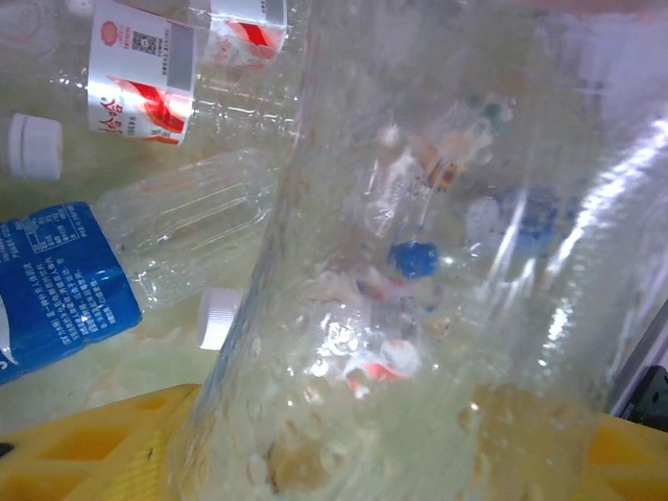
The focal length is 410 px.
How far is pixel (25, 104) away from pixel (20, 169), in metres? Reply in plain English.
Around 0.067 metres, point to point.

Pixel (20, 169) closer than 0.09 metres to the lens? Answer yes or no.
no

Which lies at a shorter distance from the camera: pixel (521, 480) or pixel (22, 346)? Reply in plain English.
It's pixel (521, 480).

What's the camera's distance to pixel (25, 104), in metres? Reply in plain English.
I'd estimate 0.229 metres.

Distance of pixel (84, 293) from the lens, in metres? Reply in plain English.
Roughly 0.169 metres from the viewpoint.

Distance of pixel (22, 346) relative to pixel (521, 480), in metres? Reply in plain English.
Roughly 0.178 metres.

